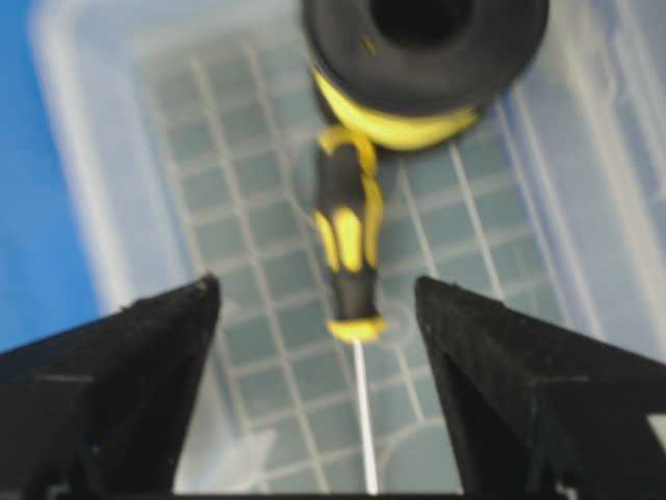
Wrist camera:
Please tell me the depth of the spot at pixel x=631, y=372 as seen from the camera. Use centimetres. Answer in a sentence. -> The depth of the spot at pixel x=631, y=372 is 9.1 cm.
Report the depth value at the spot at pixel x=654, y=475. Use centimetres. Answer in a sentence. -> The spot at pixel x=654, y=475 lies at roughly 7.7 cm from the camera.
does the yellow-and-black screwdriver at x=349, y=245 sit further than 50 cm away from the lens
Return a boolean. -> False
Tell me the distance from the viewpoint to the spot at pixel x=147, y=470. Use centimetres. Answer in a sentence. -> The camera sees the spot at pixel x=147, y=470 at a depth of 11.6 cm.
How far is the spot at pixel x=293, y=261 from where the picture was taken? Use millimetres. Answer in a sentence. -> The camera is separated from the spot at pixel x=293, y=261 by 314 mm.
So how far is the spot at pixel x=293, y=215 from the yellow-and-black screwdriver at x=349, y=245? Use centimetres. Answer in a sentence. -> A string stretched from the spot at pixel x=293, y=215 to the yellow-and-black screwdriver at x=349, y=245 would measure 3.8 cm.
